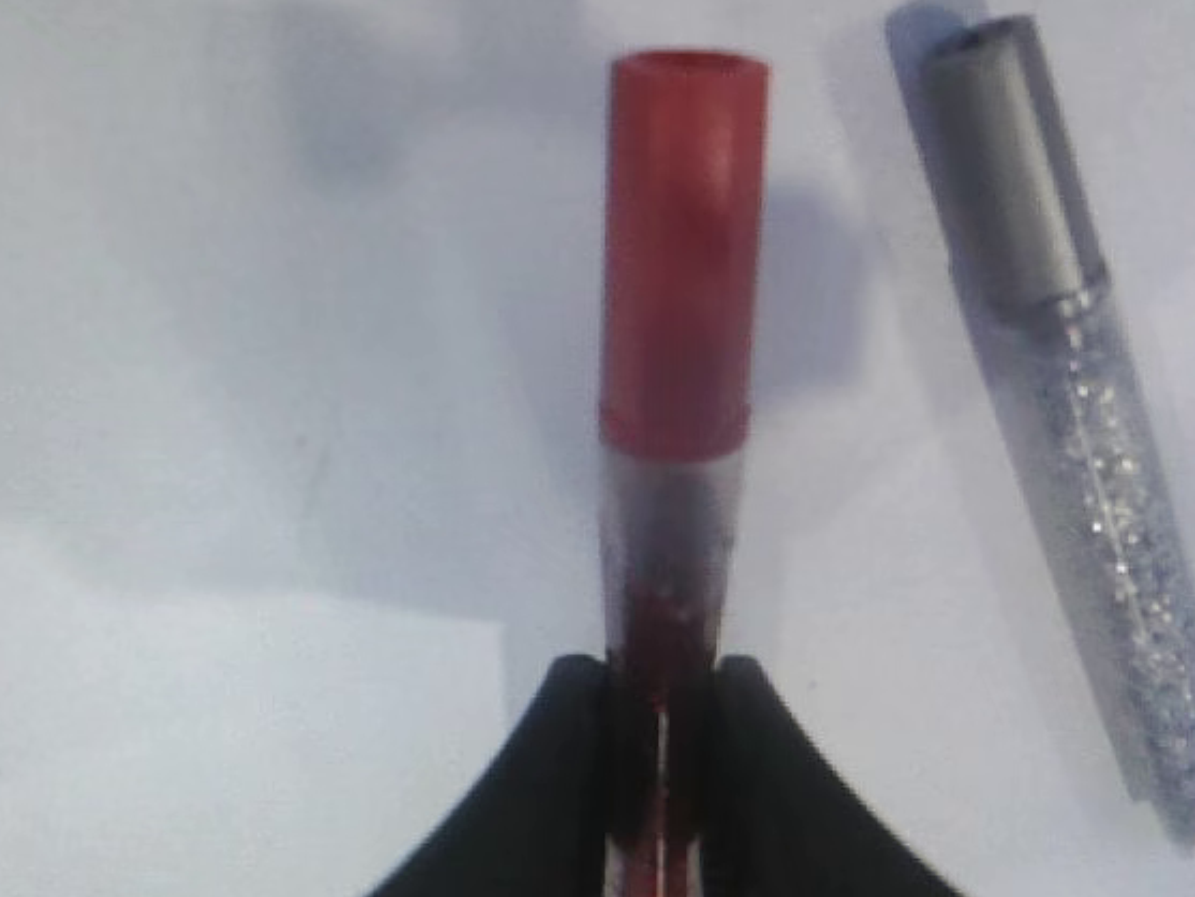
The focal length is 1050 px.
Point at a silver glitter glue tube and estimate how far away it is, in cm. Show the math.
Location: (1075, 385)
Edge pixels: (1010, 456), (1148, 416)
Span in the image = sqrt((1148 - 1010)**2 + (456 - 416)**2) = 144 px
Physical span ~ 1.8 cm
Distance from the camera = focal length * physical span / span in the image = 1050 * 1.8 / 144 = 13.1 cm
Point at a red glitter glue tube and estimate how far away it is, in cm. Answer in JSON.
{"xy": [683, 297], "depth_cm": 8.7}
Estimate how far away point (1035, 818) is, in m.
0.172
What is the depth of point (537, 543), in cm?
14.0
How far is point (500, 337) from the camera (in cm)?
12.7
